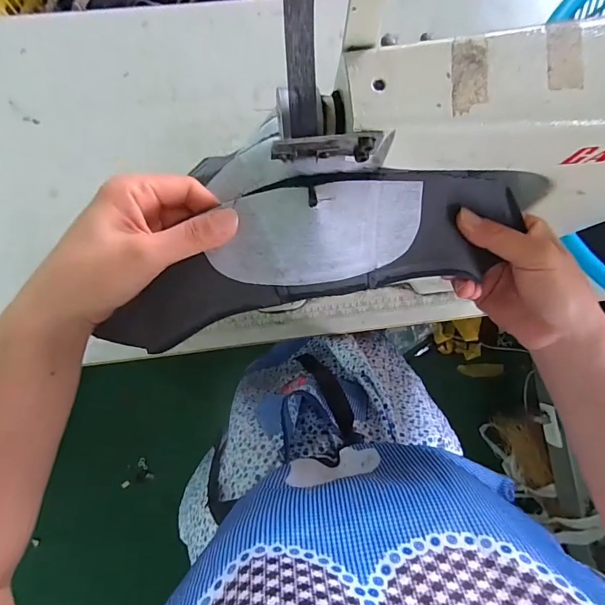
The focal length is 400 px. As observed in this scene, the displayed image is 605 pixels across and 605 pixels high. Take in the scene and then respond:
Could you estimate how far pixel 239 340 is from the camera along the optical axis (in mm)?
584

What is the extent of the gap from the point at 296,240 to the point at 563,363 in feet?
0.713

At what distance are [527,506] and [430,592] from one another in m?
1.398

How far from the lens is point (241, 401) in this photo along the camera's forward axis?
570 mm

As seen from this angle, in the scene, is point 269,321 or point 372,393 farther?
point 269,321

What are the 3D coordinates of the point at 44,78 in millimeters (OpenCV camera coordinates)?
(-388, -337, 602)

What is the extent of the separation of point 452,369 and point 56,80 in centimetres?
126.9

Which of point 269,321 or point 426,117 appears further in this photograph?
point 269,321

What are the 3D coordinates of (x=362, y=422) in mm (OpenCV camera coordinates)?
(68, 135, 451)

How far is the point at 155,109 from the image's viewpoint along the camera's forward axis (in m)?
0.635

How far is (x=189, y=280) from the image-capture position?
265 mm

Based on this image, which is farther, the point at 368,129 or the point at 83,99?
the point at 83,99

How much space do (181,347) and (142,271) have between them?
0.363 meters

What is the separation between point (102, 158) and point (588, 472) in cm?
71.2

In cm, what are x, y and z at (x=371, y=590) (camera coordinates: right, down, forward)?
(3.5, 14.4, 20.0)

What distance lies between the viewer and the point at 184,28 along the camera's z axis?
0.621 meters

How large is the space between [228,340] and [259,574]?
0.401 metres

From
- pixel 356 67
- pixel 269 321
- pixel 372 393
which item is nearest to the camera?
pixel 356 67

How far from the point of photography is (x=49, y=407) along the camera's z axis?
0.846 feet

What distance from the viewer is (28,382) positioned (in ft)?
0.784

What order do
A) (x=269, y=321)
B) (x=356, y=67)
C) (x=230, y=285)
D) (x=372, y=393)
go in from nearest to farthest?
(x=356, y=67) → (x=230, y=285) → (x=372, y=393) → (x=269, y=321)

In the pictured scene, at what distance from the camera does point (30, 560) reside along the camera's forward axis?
4.229 ft

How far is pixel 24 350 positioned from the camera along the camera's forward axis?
0.228 meters
